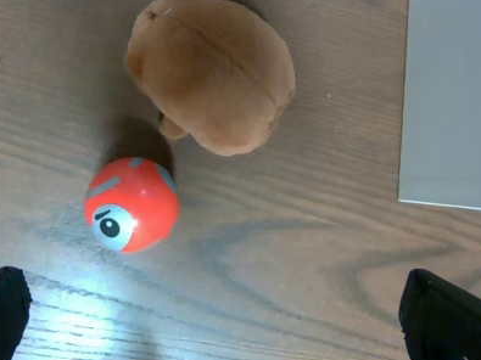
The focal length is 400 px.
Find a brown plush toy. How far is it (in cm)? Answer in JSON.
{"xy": [210, 62], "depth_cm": 21.6}
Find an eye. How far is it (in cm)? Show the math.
Pixel: (115, 223)
Opposite edges: (97, 209), (128, 241)
Size in the image = √((128 − 97)² + (241 − 209)²) = 45 px
Physical size ≈ 2.6 cm
Depth = focal length × physical size ÷ size in the image = 400 × 2.6 ÷ 45 = 23.1 cm
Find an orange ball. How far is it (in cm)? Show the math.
Pixel: (130, 204)
Opposite edges: (90, 225), (173, 183)
Size in the image = √((173 − 90)² + (225 − 183)²) = 93 px
Physical size ≈ 5.4 cm
Depth = focal length × physical size ÷ size in the image = 400 × 5.4 ÷ 93 = 23.2 cm
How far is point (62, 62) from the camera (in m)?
0.278
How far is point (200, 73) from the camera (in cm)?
21.7
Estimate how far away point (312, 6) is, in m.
0.314
